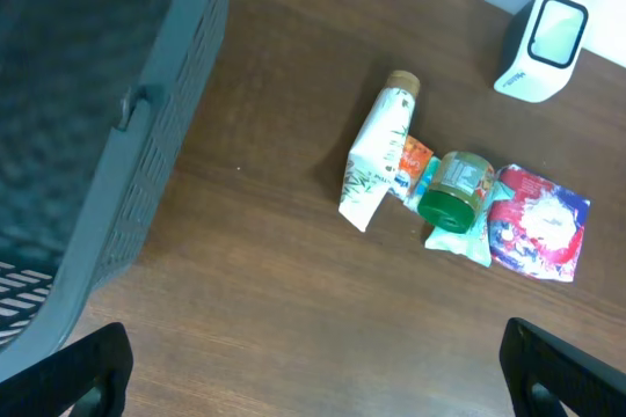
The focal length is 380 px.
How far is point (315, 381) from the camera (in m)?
0.458
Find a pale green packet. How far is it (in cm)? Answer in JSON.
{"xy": [468, 243], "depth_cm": 48.1}
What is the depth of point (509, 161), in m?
0.557
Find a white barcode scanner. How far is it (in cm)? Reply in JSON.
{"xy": [545, 33], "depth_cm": 50.8}
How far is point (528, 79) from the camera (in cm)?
53.0
